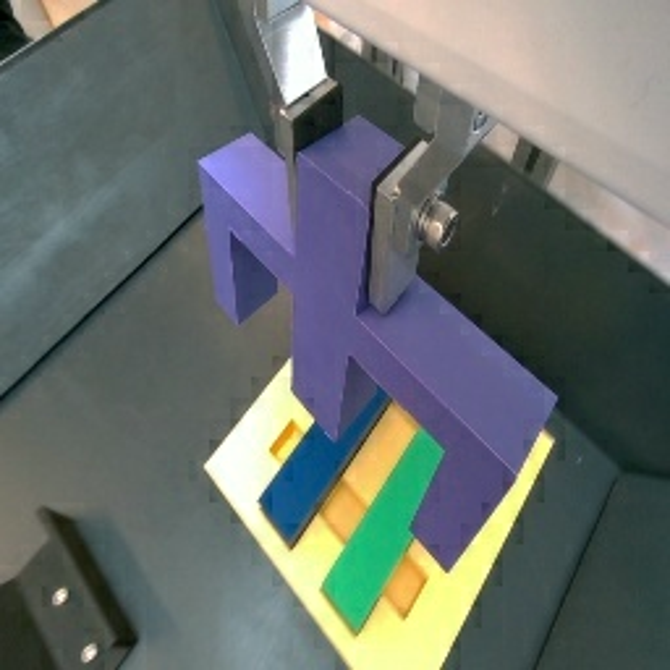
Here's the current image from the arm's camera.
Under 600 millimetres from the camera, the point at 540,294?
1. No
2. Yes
2. Yes
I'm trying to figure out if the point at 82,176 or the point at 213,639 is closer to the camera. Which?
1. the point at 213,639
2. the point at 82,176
1. the point at 213,639
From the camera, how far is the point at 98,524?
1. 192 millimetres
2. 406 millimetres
2. 406 millimetres
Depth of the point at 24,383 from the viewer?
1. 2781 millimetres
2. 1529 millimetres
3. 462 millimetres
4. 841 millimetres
3. 462 millimetres
